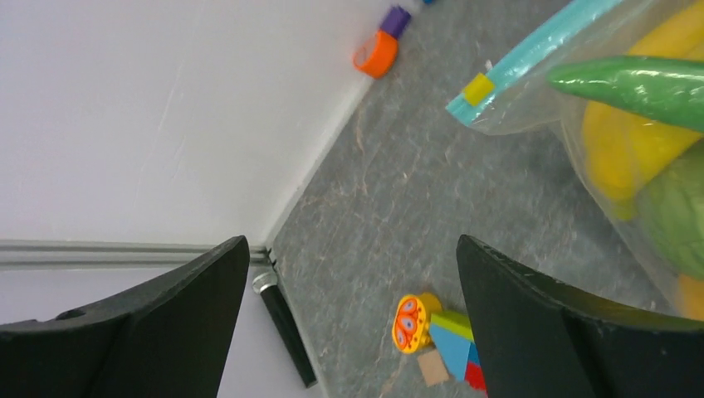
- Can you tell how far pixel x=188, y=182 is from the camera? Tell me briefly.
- The z-distance from the camera to pixel x=188, y=182 is 0.542 m.
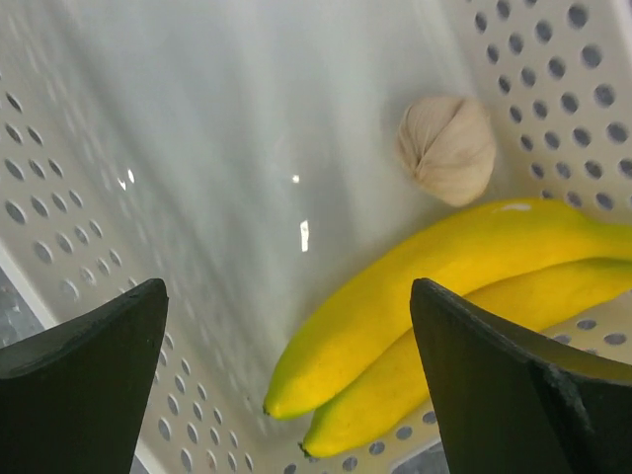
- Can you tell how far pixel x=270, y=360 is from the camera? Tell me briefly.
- The z-distance from the camera to pixel x=270, y=360 is 0.222 m.
